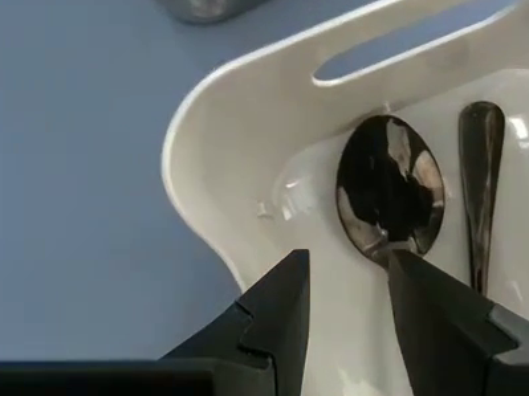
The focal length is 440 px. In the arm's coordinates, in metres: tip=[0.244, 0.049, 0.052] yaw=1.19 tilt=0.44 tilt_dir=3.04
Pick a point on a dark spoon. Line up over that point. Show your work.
Dark spoon: pixel (390, 201)
Spot straight below the gripper: (366, 262)
Error right in the image ≈ 0.009 m
Error up in the image ≈ 0.022 m
Image right, in the arm's axes = (cos(yaw), sin(yaw)) = (cos(1.19), sin(1.19)) = (0.372, 0.928)
Image up, in the arm's axes = (-sin(yaw), cos(yaw)) = (-0.928, 0.372)
Move = error right · image right + error up · image up = 0.009 · (0.372, 0.928) + 0.022 · (-0.928, 0.372) = (-0.017, 0.017) m
New position = tip + move = (0.244, 0.049) + (-0.017, 0.017) = (0.227, 0.066) m
Length of the move = √((-0.017)² + 0.017²) = 0.024 m
Already lined up (within 0.02 m)? 0.024 ≥ 0.02, so no
